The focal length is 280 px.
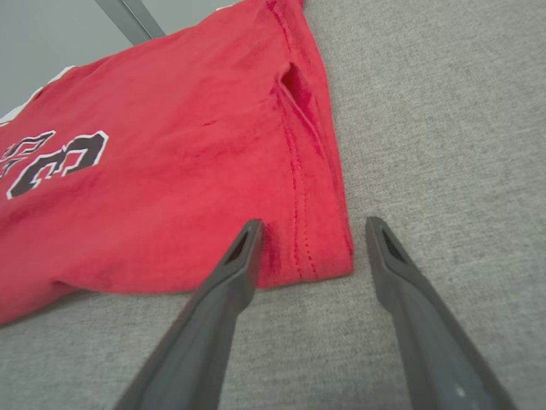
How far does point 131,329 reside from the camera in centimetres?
11.9

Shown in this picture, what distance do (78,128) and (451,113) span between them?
24.6cm

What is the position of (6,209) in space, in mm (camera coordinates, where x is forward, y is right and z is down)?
(179, -158, 3)

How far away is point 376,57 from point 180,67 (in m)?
0.141

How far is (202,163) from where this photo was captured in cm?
14.4

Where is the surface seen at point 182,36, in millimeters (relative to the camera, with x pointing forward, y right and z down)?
(240, -74, -140)

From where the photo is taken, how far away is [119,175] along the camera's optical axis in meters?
0.160

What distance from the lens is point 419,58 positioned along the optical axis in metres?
0.131

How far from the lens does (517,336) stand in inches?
2.72

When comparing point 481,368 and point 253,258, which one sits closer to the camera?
point 481,368

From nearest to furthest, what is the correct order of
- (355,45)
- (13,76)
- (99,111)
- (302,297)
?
(302,297) → (355,45) → (99,111) → (13,76)

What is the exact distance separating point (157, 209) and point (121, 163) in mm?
44

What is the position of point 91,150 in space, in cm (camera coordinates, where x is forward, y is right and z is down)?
(19.3, -11.7, -3.6)

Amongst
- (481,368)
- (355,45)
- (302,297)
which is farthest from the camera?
(355,45)

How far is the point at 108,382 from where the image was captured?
4.42 inches

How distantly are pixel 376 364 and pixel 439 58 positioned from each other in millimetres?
137

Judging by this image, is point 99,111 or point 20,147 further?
point 20,147

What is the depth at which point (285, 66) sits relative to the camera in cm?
15.0

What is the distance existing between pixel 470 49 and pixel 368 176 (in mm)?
85

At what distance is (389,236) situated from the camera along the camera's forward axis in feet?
0.288

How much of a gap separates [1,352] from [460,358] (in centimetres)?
19.6

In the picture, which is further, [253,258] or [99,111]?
[99,111]

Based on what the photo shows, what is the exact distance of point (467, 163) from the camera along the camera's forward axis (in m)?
0.097
